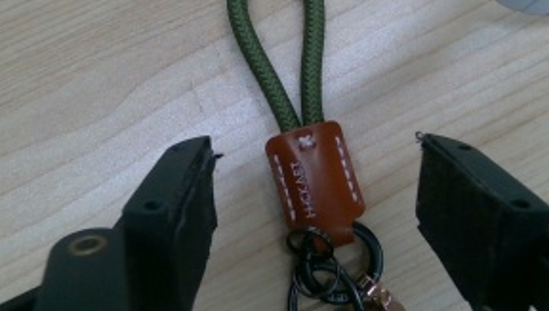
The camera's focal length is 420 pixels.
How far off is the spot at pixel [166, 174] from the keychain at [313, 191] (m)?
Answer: roughly 0.06m
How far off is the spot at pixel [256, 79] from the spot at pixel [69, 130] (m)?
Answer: roughly 0.07m
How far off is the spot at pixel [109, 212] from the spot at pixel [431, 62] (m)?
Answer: roughly 0.12m
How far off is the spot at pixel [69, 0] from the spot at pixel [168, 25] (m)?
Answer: roughly 0.04m
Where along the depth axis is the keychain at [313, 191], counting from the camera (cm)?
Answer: That's 13cm.
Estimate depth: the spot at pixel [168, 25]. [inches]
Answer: The depth is 6in.
